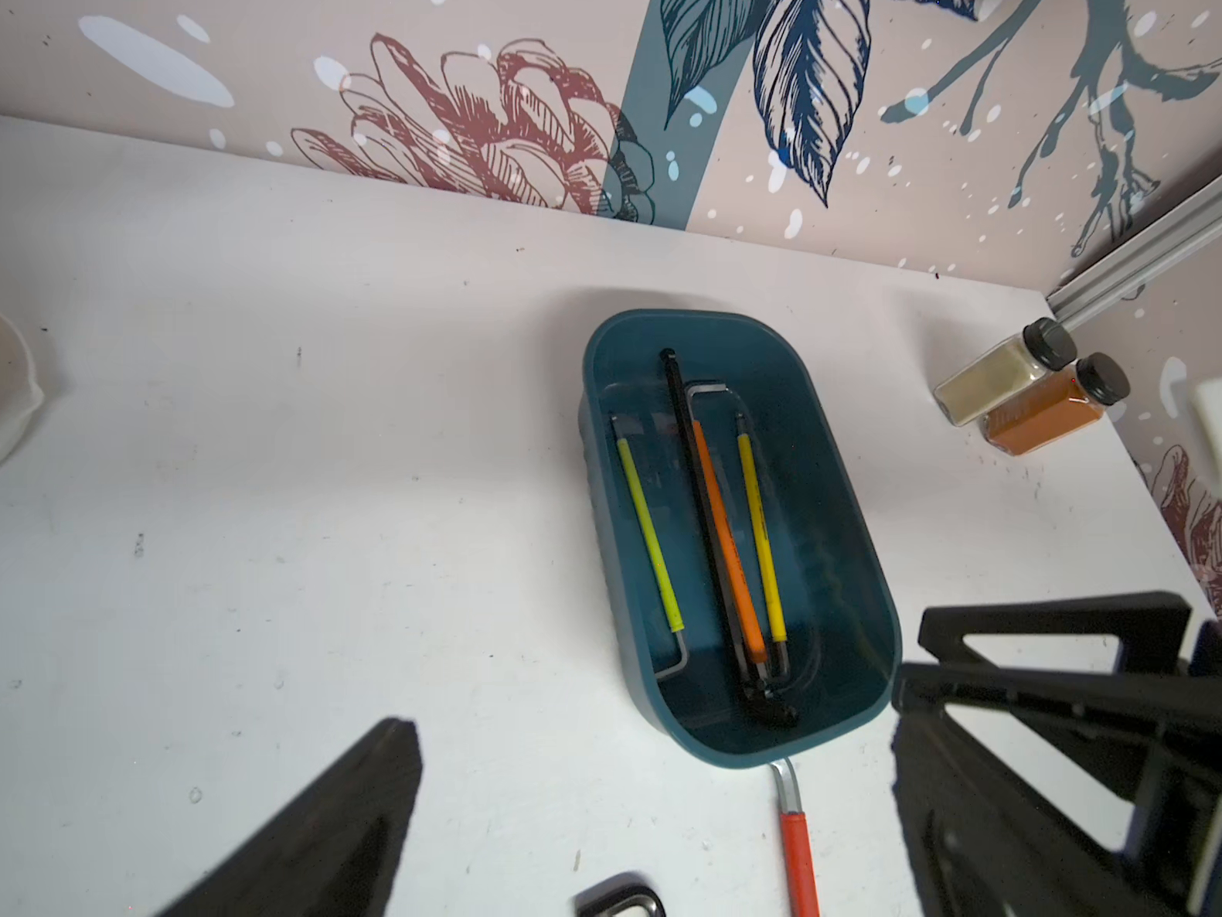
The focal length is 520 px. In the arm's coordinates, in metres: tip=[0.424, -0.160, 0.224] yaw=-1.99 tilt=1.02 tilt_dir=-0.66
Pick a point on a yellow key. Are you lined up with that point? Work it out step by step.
Yellow key: at (760, 535)
Spot straight below the gripper: (509, 747)
Error right in the picture ≈ 0.153 m
Error up in the picture ≈ 0.122 m
Picture right, in the arm's axes = (cos(yaw), sin(yaw)) = (cos(-1.99), sin(-1.99)) = (-0.407, -0.913)
Picture up, in the arm's axes = (-sin(yaw), cos(yaw)) = (0.913, -0.407)
Move = error right · picture right + error up · picture up = 0.153 · (-0.407, -0.913) + 0.122 · (0.913, -0.407) = (0.049, -0.189) m
New position = tip + move = (0.424, -0.160) + (0.049, -0.189) = (0.473, -0.349) m
Distance to move = √(0.049² + (-0.189)²) = 0.195 m
Lined up (within 0.02 m)? 0.195 ≥ 0.02, so no
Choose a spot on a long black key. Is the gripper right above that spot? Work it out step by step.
Long black key: at (699, 486)
Spot straight below the gripper: (509, 747)
Error right in the picture ≈ 0.099 m
Error up in the picture ≈ 0.141 m
Picture right, in the arm's axes = (cos(yaw), sin(yaw)) = (cos(-1.99), sin(-1.99)) = (-0.407, -0.913)
Picture up, in the arm's axes = (-sin(yaw), cos(yaw)) = (0.913, -0.407)
Move = error right · picture right + error up · picture up = 0.099 · (-0.407, -0.913) + 0.141 · (0.913, -0.407) = (0.088, -0.148) m
New position = tip + move = (0.424, -0.160) + (0.088, -0.148) = (0.512, -0.308) m
Distance to move = √(0.088² + (-0.148)²) = 0.172 m
Lined up (within 0.02 m)? 0.172 ≥ 0.02, so no
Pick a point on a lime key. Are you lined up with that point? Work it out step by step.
Lime key: at (648, 535)
Spot straight below the gripper: (509, 747)
Error right in the picture ≈ 0.071 m
Error up in the picture ≈ 0.113 m
Picture right, in the arm's axes = (cos(yaw), sin(yaw)) = (cos(-1.99), sin(-1.99)) = (-0.407, -0.913)
Picture up, in the arm's axes = (-sin(yaw), cos(yaw)) = (0.913, -0.407)
Move = error right · picture right + error up · picture up = 0.071 · (-0.407, -0.913) + 0.113 · (0.913, -0.407) = (0.074, -0.111) m
New position = tip + move = (0.424, -0.160) + (0.074, -0.111) = (0.498, -0.271) m
Distance to move = √(0.074² + (-0.111)²) = 0.133 m
Lined up (within 0.02 m)? 0.133 ≥ 0.02, so no
